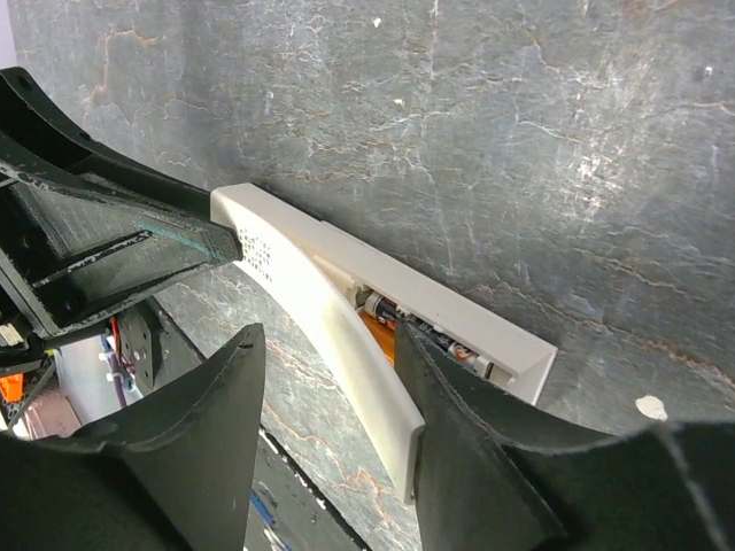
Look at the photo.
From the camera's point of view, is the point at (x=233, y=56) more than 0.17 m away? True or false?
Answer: True.
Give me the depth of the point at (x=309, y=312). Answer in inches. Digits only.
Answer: 6.7
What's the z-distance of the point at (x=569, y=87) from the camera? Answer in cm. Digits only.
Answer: 12.4
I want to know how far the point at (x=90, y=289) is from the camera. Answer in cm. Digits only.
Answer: 19.9
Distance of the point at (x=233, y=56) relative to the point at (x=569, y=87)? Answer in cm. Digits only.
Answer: 15.4
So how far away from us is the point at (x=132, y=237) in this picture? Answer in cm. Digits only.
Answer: 19.1
